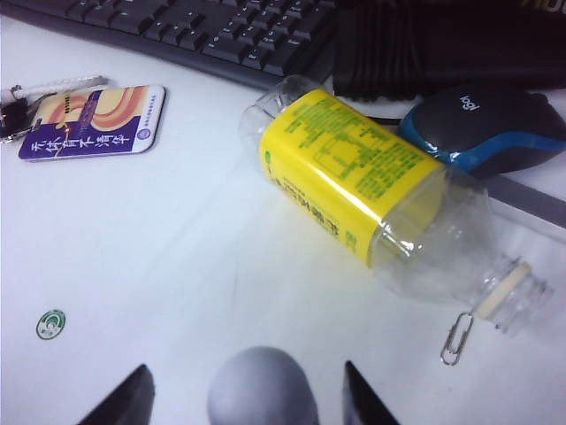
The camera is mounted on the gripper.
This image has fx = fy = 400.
1. Does the camera see pixel [494, 292] at a greater distance than pixel [498, 112]?
no
2. What's the camera depth reading for pixel [268, 220]? Reply in plain English.
That's 25.5 centimetres.
3. I need to know: is pixel [449, 83] over 20 centimetres from the camera?
yes
